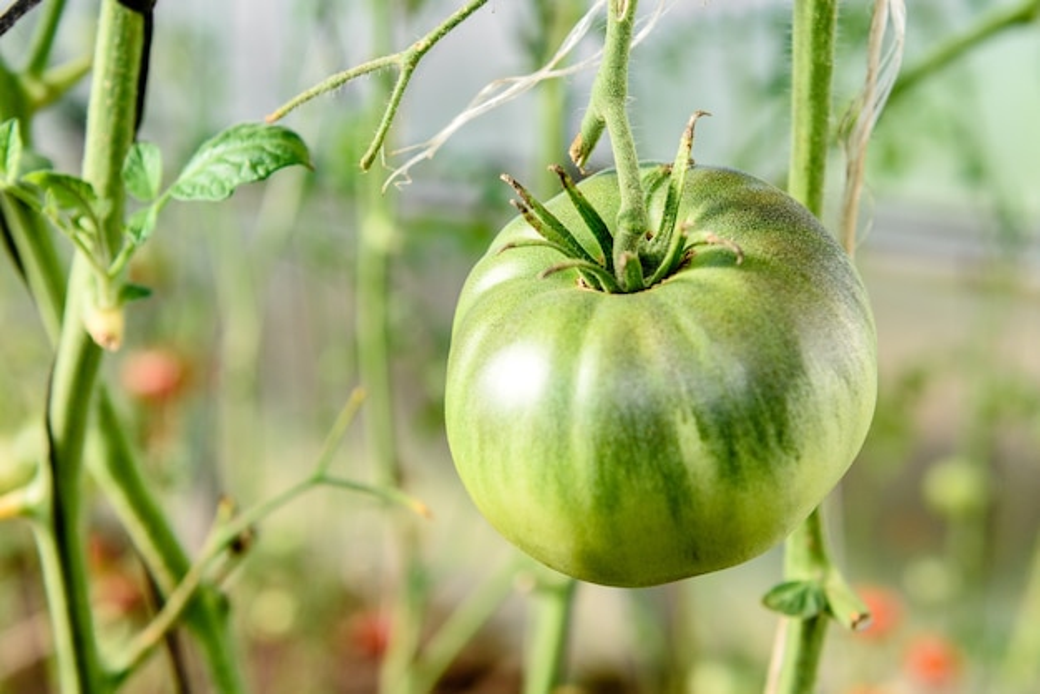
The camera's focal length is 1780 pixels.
How wide should I open the fingers to get around the green leaf near (238, 161)? (in centimetres) 1.3 centimetres
How wide should I open the fingers to get around the green tomato near (662, 386)? (in centimetres) 8.5 centimetres
Tell which is farther away: the green tomato near (662, 386) or the green leaf near (238, 161). The green leaf
